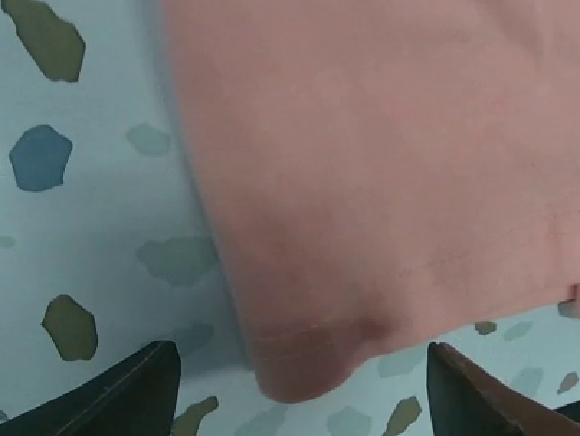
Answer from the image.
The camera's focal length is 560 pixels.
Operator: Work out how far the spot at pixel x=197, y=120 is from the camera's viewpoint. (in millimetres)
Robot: 133 mm
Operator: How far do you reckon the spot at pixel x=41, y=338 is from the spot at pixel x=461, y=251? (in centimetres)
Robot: 12.0 cm
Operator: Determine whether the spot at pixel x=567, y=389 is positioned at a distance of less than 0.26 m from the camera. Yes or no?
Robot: yes
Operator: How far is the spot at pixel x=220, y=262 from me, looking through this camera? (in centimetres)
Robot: 14.9 cm
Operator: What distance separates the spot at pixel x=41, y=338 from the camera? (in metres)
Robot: 0.145 m
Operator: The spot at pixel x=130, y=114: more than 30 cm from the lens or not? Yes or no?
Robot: no
